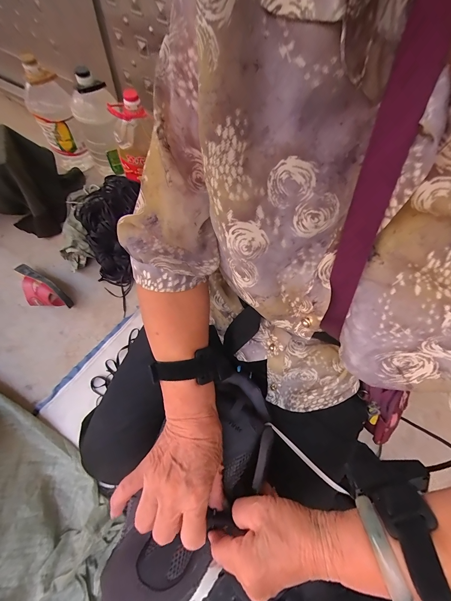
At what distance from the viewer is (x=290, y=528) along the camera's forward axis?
215mm

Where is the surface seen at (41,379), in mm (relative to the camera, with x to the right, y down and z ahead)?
(-547, 234, 747)

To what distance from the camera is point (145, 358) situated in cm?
41.9

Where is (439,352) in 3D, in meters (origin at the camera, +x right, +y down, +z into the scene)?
(0.161, 0.039, 0.190)

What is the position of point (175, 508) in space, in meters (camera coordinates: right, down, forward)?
(-0.045, 0.188, 0.227)

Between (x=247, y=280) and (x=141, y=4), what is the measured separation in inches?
51.66

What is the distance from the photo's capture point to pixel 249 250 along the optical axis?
17.3cm

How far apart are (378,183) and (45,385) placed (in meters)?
0.92

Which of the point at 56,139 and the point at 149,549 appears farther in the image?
the point at 56,139

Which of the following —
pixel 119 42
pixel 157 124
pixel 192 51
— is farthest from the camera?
pixel 119 42

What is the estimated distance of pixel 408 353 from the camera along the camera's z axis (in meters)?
0.20

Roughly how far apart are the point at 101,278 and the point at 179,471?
789mm

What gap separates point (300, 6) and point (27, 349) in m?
0.98

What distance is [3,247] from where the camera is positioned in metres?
0.94

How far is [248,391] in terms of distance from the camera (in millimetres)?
346

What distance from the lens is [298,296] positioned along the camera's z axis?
0.700 feet

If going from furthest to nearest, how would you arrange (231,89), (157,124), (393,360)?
1. (393,360)
2. (157,124)
3. (231,89)

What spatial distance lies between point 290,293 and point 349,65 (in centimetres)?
14.5

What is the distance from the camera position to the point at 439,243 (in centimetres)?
14.6

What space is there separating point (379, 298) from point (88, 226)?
992mm

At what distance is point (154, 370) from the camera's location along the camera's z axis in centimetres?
26.1

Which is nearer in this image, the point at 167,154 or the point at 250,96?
the point at 250,96

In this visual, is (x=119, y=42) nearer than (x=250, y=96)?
No
